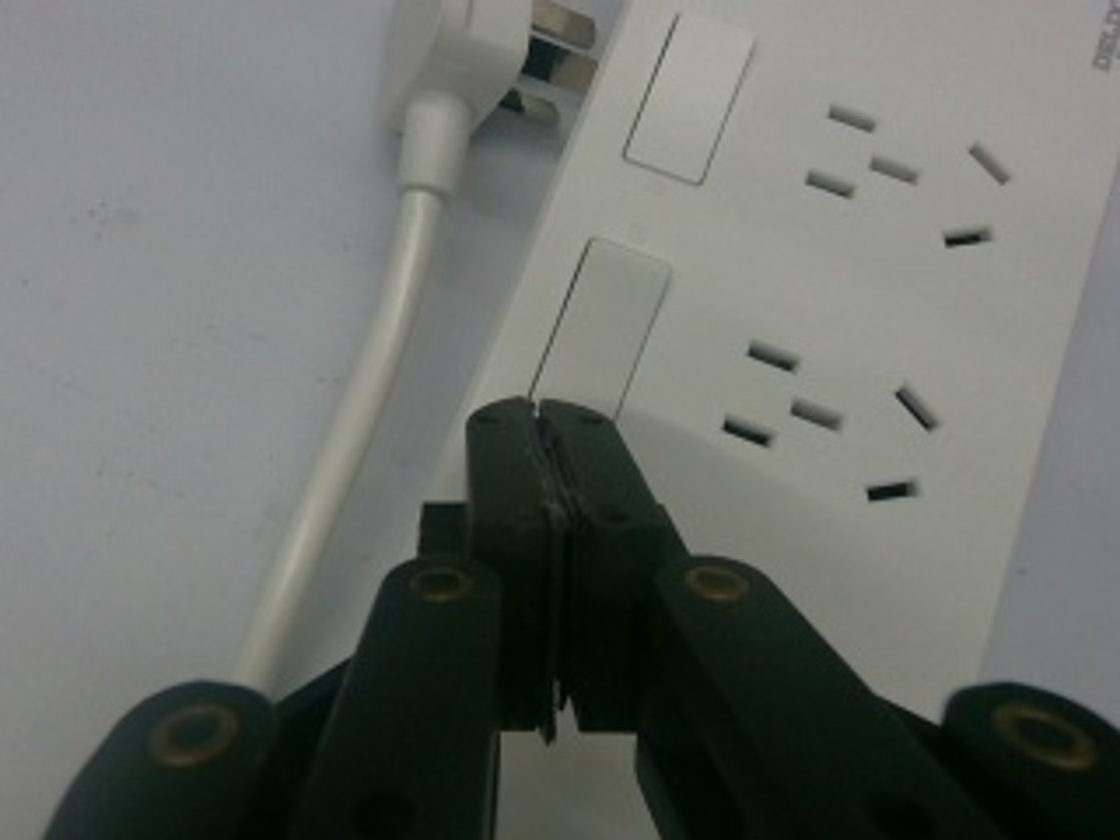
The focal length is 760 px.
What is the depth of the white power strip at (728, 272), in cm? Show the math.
Real size ≈ 8.3 cm
Opposite edges: (541, 222), (1057, 362)
Size in the image = √((1057 − 541)² + (362 − 222)²) = 535 px
Distance = focal length × real size / size in the image = 760 × 8.3 / 535 = 11.8 cm
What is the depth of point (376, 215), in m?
0.15
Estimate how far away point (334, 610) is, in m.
0.14
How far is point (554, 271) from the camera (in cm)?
11.9
